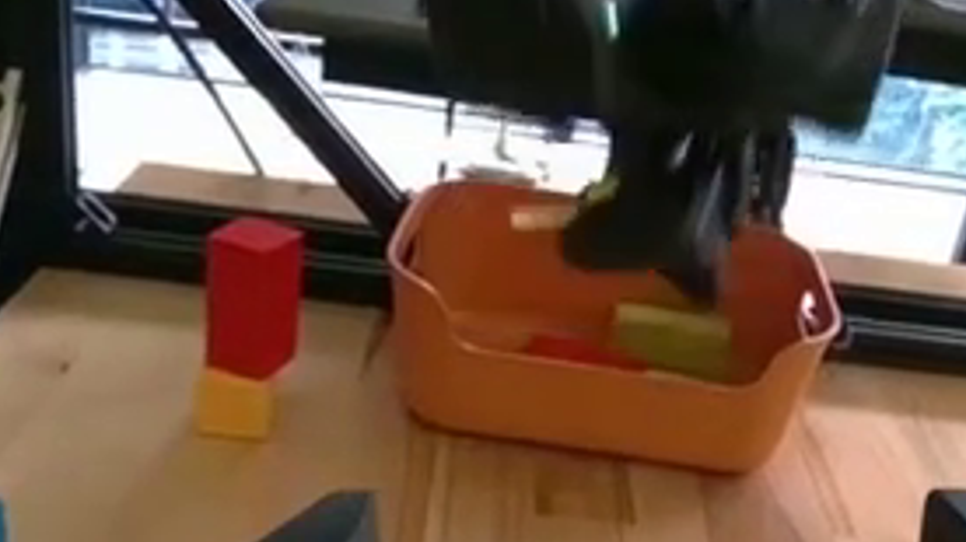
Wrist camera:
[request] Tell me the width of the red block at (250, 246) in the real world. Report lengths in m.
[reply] 0.037 metres.
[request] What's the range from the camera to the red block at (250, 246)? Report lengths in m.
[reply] 0.469 metres.
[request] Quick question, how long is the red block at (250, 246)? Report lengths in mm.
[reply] 69 millimetres.
